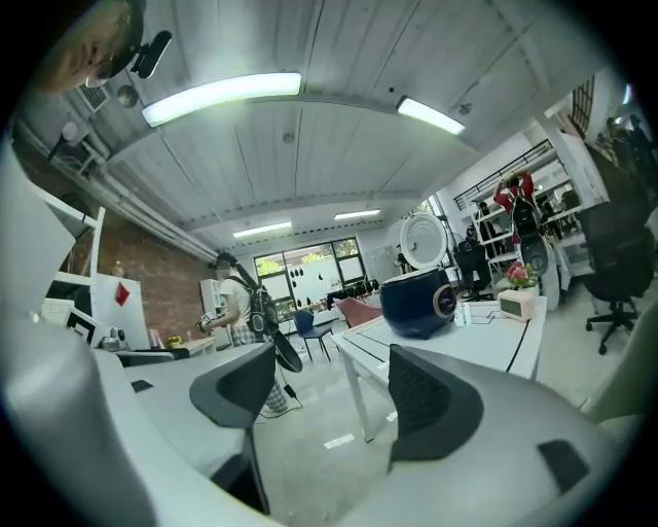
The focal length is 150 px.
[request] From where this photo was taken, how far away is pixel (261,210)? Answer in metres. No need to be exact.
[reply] 2.7 meters
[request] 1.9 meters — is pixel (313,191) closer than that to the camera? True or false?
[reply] false
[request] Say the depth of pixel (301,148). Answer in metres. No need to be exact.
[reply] 1.8 meters
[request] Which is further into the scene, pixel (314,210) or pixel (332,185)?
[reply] pixel (314,210)
